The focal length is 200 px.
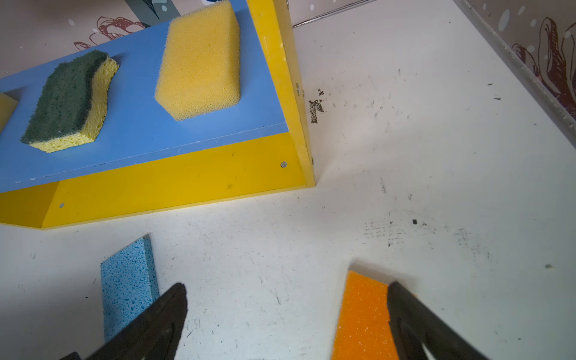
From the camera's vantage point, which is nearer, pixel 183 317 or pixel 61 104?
pixel 183 317

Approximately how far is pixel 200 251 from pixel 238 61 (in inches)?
9.48

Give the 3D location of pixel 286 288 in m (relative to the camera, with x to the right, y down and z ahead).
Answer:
(0.000, 0.128, 0.252)

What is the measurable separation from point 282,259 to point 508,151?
0.315 metres

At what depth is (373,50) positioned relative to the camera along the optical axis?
36.5 cm

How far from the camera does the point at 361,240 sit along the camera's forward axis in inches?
10.00

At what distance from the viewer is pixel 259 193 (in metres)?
0.299

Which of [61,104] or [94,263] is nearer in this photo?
[61,104]

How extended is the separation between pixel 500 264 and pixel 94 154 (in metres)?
0.438

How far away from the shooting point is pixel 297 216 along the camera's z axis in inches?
11.14

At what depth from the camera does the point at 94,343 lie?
279 mm

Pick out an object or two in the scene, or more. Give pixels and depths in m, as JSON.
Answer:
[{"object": "orange sponge", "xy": [365, 312], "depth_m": 0.209}]

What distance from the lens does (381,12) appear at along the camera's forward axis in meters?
0.397

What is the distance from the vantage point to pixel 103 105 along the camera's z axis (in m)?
0.226

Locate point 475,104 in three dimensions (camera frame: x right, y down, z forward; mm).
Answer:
(268, -98, 287)

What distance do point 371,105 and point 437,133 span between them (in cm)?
10.0

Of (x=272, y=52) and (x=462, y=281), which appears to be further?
(x=462, y=281)

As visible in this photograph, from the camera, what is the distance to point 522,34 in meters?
0.331
